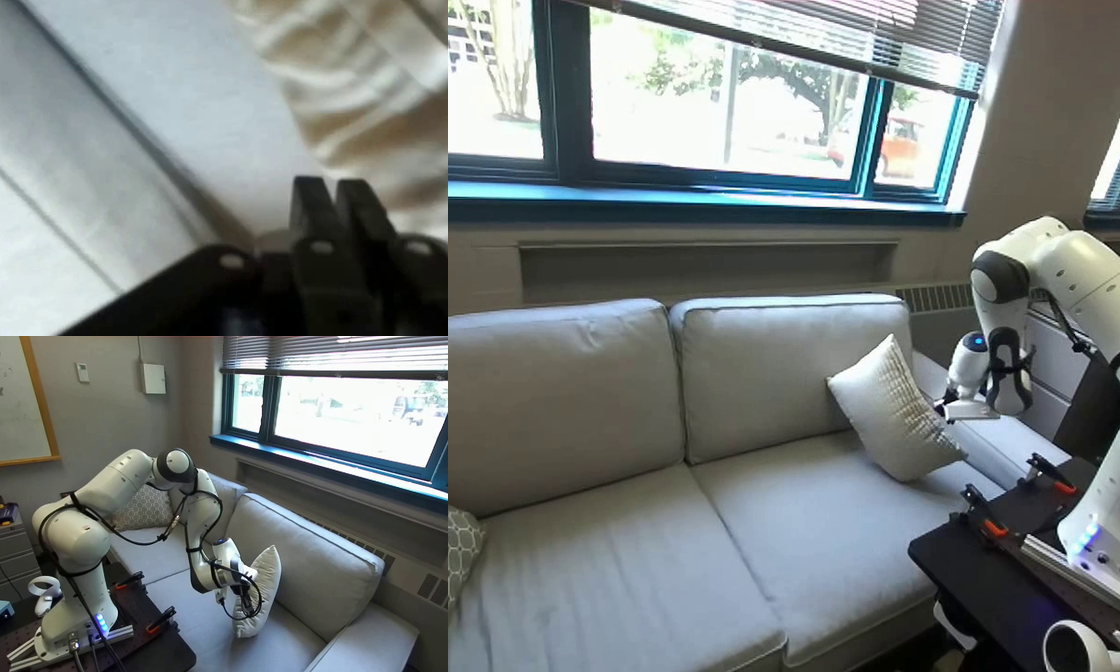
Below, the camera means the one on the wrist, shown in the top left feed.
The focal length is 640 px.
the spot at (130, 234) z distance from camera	0.466m
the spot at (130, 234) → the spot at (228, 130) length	0.104m
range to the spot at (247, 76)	0.426m
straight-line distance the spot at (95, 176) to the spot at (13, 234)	0.067m
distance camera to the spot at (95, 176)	0.446m
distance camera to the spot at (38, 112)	0.417m
